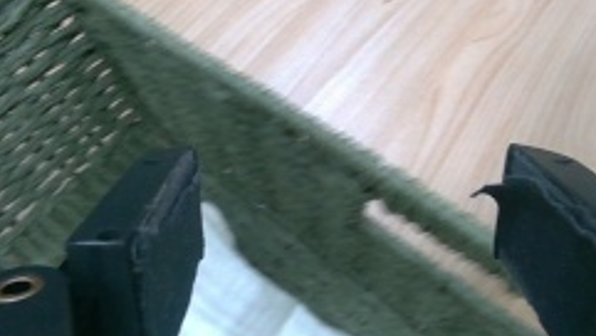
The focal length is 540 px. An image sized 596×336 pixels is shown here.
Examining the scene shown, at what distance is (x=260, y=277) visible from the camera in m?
0.27

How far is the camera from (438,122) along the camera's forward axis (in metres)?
0.30

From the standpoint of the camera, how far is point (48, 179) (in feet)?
0.90

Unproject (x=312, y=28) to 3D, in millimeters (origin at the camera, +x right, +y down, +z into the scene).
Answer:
(10, -88, 343)

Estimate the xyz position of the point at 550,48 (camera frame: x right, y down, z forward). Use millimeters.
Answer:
(155, -74, 328)

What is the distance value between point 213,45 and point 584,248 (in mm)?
291

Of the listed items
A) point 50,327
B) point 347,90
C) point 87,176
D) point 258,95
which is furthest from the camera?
point 347,90

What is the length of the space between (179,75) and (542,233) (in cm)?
14.7

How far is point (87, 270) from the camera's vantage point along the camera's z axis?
0.07 metres

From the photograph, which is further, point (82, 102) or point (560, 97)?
point (560, 97)

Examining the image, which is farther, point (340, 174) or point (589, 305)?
point (340, 174)

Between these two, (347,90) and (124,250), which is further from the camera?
(347,90)

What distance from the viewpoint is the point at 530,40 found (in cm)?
33.1

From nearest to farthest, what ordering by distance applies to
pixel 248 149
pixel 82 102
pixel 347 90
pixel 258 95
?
pixel 258 95
pixel 248 149
pixel 82 102
pixel 347 90

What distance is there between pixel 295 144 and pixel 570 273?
108mm

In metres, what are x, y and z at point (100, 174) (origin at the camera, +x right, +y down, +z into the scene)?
(-0.108, 0.004, 0.297)

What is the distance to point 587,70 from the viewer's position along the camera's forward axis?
12.55 inches

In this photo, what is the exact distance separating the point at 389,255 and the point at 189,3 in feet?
0.76

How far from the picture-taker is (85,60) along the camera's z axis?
0.818 feet

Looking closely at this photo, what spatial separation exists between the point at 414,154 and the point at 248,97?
147 mm

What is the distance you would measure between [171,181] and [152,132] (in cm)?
22.3

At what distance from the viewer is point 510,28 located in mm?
336

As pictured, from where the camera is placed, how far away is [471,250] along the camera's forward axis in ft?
0.50
